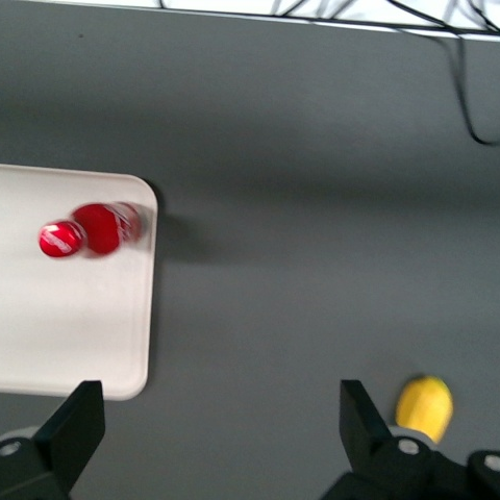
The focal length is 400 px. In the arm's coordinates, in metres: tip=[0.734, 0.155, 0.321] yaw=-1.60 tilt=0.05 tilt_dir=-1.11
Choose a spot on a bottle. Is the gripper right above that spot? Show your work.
Bottle: pixel (92, 231)
Going straight down, the gripper lands at: (223, 267)
Error right in the image ≈ -0.106 m
Error up in the image ≈ 0.053 m
Image right, in the arm's axes = (cos(yaw), sin(yaw)) = (cos(-1.60), sin(-1.60)) = (-0.029, -1.000)
Image up, in the arm's axes = (-sin(yaw), cos(yaw)) = (1.000, -0.029)
Move = error right × image right + error up × image up = -0.106 × (-0.029, -1.000) + 0.053 × (1.000, -0.029) = (0.056, 0.104) m
Target = tip + move = (0.734, 0.155) + (0.056, 0.104) = (0.790, 0.259) m
Length of the move = √(0.056² + 0.104²) = 0.118 m
Lined up (within 0.02 m)? 0.118 ≥ 0.02, so no
